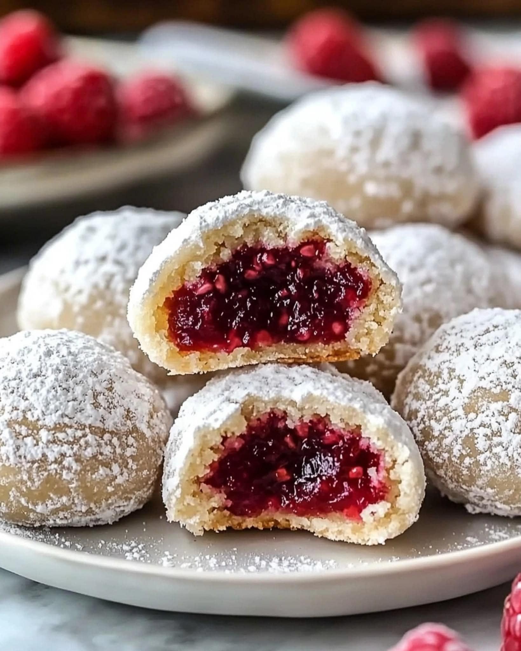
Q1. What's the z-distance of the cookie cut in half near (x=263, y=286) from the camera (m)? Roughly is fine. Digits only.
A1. 0.24

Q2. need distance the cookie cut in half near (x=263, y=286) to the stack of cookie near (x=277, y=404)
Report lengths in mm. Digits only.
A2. 21

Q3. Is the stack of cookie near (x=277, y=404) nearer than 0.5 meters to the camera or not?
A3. Yes

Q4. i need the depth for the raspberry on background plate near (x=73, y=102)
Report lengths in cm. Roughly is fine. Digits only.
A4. 38

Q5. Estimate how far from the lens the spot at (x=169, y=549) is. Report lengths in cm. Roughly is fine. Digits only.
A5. 23

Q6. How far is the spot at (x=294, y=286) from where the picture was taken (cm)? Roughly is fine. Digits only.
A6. 24

